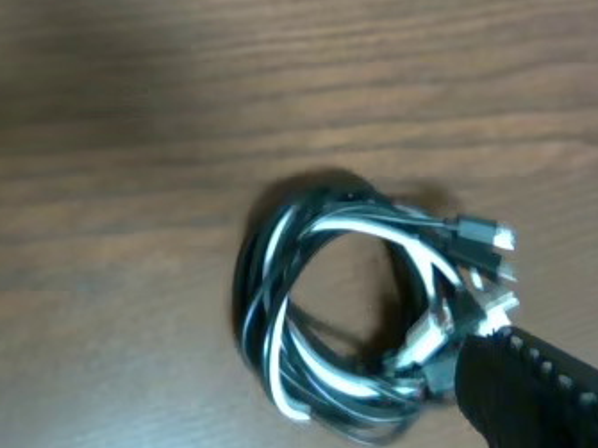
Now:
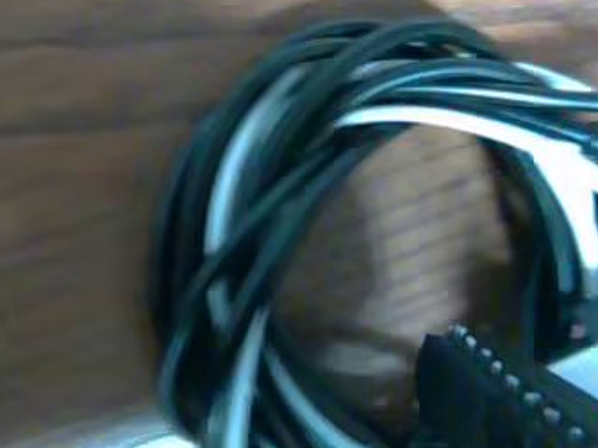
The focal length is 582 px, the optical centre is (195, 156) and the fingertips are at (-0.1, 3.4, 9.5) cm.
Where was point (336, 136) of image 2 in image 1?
[315, 232]
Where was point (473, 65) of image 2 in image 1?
[375, 205]
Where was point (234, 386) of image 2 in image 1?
[273, 331]
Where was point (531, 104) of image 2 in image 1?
[400, 223]
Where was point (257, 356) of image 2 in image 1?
[283, 318]
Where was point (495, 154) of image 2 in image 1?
[389, 246]
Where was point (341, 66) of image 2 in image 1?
[317, 204]
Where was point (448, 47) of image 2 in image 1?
[364, 197]
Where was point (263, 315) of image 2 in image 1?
[285, 300]
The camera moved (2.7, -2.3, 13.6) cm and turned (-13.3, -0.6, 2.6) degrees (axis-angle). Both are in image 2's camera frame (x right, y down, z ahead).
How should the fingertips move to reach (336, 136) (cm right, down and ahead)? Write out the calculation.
Match in image 1: (315, 232)
Lens distortion: small
Without the rotation = (315, 232) rotated by (13.3, 0.6, -2.6) degrees = (321, 91)
Parallax in y = 91 - 136 = -45 px
Pixels from centre = 91 - 156 = -65 px
Depth = (focal length * move down - pixels from centre * move ahead) / parallax = (582 * (-2.3) - (-65) * 13.6) / (-45) = (-1338.6 - (-884)) / (-45) = -454.6 / (-45) = 10.1 cm
Right of the camera = (x - centre x) * depth / focal length = (336 - 195) * 10.1 / 582 = 2.4 cm
Down from the camera = (y - centre y) * depth / focal length = (136 - 156) * 10.1 / 582 = -0.3 cm
Offset = (right, down, depth) - fingertips = (2.4, -0.3, 10.1) - (-0.1, 3.4, 9.5) = (2.5, -3.7, 0.6) cm
Would the fingertips close on that exact spot? no
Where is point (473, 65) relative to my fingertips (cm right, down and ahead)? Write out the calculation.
Match in image 1: (375, 205)
Lens distortion: small
Without the rotation = (375, 205) rotated by (13.3, 0.6, -2.6) degrees = (382, 61)
Parallax in x = 382 - 473 = -91 px
Pixels from centre = 382 - 195 = 187 px
Depth = (focal length * move right - pixels from centre * move ahead) / parallax = (582 * 2.7 - 187 * 13.6) / (-91) = (1571.4 - 2543.2) / (-91) = -971.8 / (-91) = 10.7 cm
Right of the camera = (x - centre x) * depth / focal length = (473 - 195) * 10.7 / 582 = 5.1 cm
Down from the camera = (y - centre y) * depth / focal length = (65 - 156) * 10.7 / 582 = -1.7 cm
Offset = (right, down, depth) - fingertips = (5.1, -1.7, 10.7) - (-0.1, 3.4, 9.5) = (5.2, -5.1, 1.2) cm
Would the fingertips close on that exact spot? no
